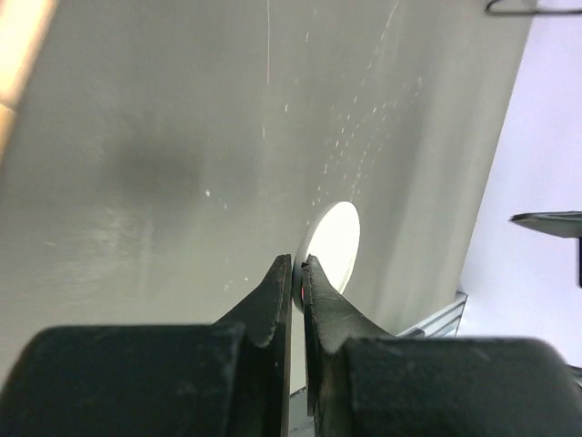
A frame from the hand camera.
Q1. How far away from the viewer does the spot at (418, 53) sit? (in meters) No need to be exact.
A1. 0.34 meters.

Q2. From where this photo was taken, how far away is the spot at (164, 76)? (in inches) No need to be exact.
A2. 7 inches.

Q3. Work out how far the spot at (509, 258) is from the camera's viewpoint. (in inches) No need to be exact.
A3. 25 inches.

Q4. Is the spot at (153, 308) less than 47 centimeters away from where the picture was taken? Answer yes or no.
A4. Yes.

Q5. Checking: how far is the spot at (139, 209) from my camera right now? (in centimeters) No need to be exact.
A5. 18 centimeters.

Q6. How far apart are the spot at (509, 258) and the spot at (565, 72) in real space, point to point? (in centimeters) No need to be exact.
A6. 32 centimeters.

